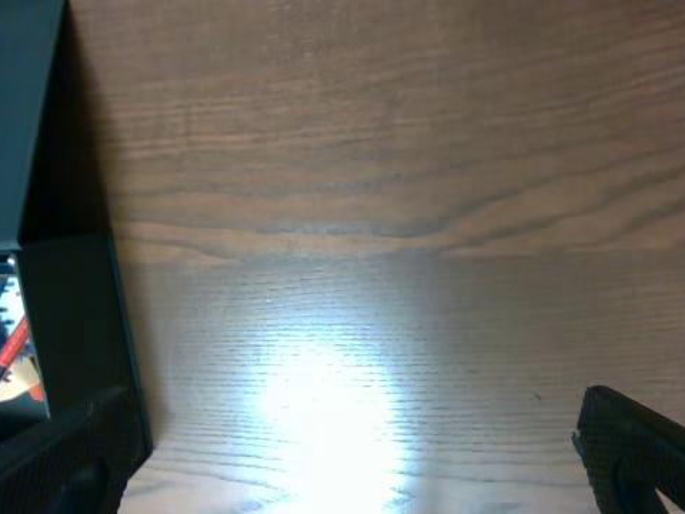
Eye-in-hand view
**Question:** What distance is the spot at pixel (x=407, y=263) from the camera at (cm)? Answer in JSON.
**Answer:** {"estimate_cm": 30.8}

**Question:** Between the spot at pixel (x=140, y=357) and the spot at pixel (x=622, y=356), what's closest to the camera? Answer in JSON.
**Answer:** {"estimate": "spot at pixel (x=622, y=356)"}

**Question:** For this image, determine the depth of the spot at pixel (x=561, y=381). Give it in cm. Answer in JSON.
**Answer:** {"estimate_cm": 30.4}

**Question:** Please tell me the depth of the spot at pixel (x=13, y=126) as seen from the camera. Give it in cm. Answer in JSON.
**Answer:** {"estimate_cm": 28.7}

